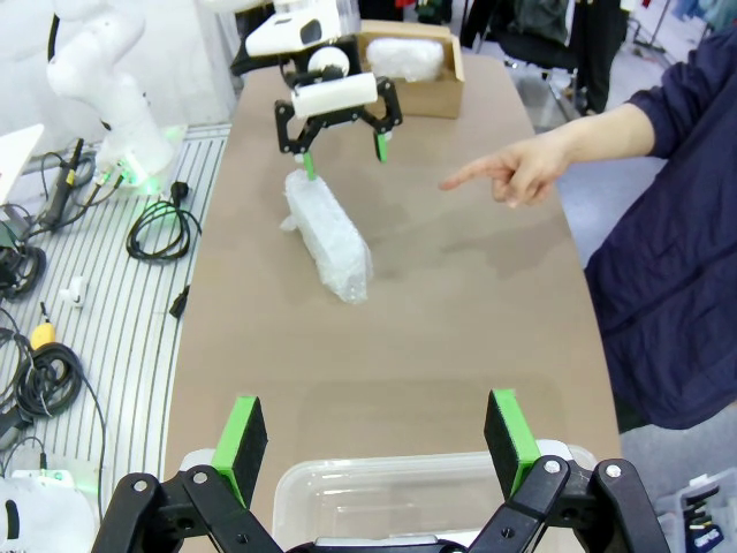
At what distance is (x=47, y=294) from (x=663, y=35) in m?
5.187

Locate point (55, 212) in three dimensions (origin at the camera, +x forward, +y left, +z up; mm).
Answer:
(791, 742, 173)

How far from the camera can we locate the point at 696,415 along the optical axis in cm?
50.4

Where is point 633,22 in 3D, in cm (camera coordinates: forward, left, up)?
(304.3, -268.8, 266.7)

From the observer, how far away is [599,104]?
2.206 metres

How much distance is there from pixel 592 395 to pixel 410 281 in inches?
11.93

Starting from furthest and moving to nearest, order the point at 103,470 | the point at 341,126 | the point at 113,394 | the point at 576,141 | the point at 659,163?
1. the point at 659,163
2. the point at 341,126
3. the point at 113,394
4. the point at 103,470
5. the point at 576,141

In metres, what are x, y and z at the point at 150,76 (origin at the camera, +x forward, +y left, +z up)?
(1.681, 1.068, 1.018)

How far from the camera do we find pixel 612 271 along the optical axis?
642 mm

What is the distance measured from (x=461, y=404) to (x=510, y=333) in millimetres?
123

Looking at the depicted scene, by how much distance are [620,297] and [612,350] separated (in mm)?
93

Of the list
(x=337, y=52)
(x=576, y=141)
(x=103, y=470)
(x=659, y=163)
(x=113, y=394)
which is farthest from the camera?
(x=659, y=163)

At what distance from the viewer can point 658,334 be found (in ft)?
1.699

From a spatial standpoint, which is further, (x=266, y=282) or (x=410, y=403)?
(x=266, y=282)

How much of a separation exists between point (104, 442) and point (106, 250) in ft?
1.369

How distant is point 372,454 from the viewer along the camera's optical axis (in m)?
0.477

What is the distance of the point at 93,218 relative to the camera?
0.835m

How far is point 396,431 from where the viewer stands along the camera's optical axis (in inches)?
19.24

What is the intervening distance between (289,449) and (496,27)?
2.462m

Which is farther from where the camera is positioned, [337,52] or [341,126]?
[341,126]

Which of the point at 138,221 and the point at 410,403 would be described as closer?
the point at 410,403

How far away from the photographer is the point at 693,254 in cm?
45.7

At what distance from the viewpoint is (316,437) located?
0.486 metres
